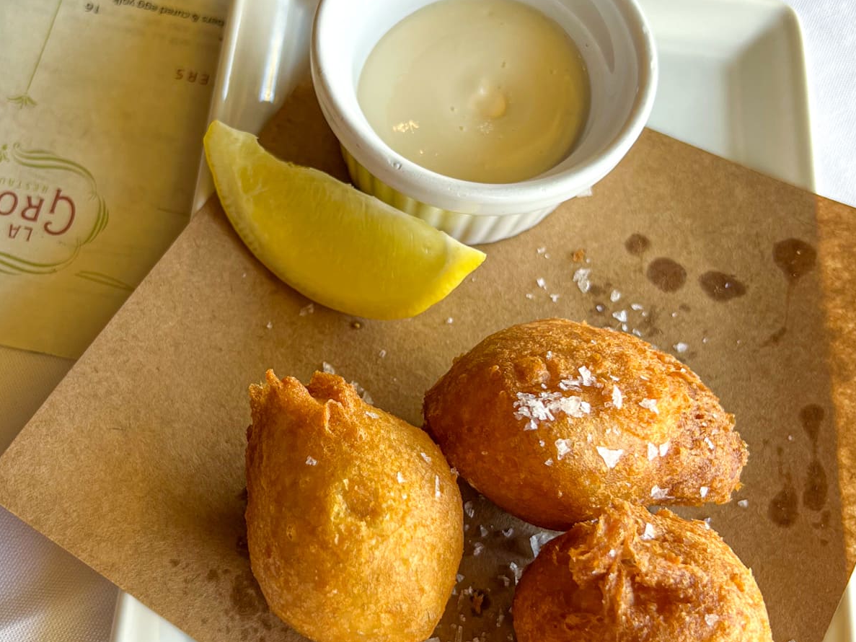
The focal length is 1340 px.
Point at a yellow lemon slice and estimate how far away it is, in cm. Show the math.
Pixel: (332, 233)
Opposite edges: (205, 153), (447, 293)
Size in pixels = sqrt((447 - 205)**2 + (293 - 153)**2) = 280 px
Actual size ~ 6.3 cm
Distance = focal length * actual size / size in pixels = 1340 * 6.3 / 280 = 30.1 cm
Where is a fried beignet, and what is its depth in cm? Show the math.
Pixel: (582, 423)
Opposite edges: (426, 399), (744, 449)
Size in pixels = sqrt((744 - 426)**2 + (449 - 399)**2) = 322 px
Actual size ~ 6.6 cm
Distance = focal length * actual size / size in pixels = 1340 * 6.6 / 322 = 27.5 cm
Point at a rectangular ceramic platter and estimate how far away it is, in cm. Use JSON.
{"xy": [696, 107], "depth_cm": 34.0}
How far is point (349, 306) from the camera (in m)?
0.305
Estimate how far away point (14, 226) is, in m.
0.333
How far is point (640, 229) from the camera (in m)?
0.321
